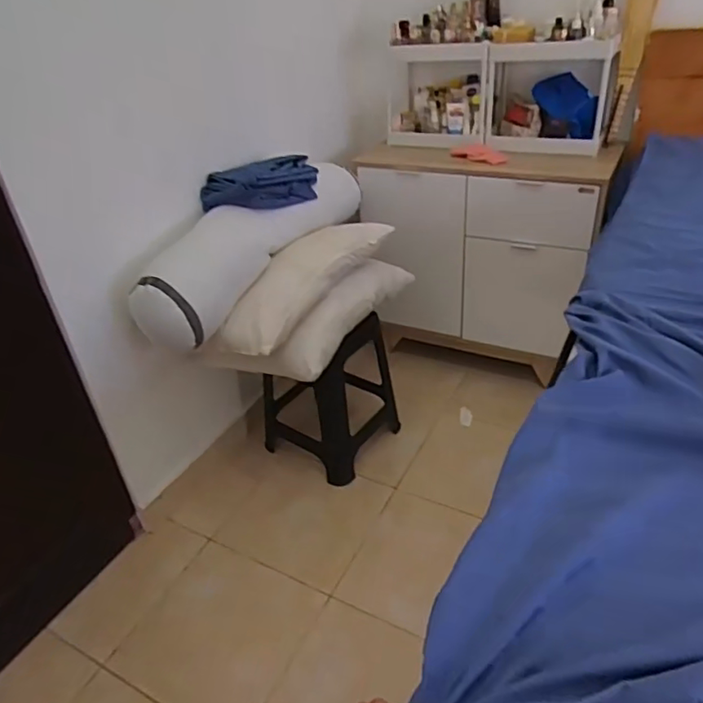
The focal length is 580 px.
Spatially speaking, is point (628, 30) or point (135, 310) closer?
point (135, 310)

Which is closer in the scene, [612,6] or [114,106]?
[114,106]

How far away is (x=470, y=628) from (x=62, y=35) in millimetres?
1170

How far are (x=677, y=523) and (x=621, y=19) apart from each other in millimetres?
1440

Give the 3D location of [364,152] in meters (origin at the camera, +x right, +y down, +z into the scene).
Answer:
(0.040, -0.611, 1.761)

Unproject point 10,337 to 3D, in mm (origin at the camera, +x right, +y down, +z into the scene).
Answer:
(-715, -30, 1193)

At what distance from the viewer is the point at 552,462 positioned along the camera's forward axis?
654mm

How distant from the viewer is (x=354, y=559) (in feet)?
4.788

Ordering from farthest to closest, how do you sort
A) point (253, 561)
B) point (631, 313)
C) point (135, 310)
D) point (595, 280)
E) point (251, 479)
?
point (251, 479) > point (253, 561) > point (135, 310) > point (595, 280) > point (631, 313)

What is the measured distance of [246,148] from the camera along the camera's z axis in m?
1.484

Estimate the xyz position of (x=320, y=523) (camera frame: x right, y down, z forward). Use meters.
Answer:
(-0.084, 0.457, 1.539)

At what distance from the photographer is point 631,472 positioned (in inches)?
24.80

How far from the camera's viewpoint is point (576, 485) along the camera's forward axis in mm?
628

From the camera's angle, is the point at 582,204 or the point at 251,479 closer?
the point at 582,204

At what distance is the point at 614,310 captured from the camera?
2.938ft

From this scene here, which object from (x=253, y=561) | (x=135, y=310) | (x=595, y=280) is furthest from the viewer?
(x=253, y=561)

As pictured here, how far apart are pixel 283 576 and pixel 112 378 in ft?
2.093

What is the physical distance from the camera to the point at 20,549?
133.4 cm

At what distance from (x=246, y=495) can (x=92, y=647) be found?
514 mm

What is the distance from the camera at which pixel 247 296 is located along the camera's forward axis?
4.318 feet

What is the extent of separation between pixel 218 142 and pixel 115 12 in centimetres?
35.4

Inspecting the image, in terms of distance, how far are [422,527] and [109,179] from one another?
112.5 cm

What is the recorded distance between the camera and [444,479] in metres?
1.627
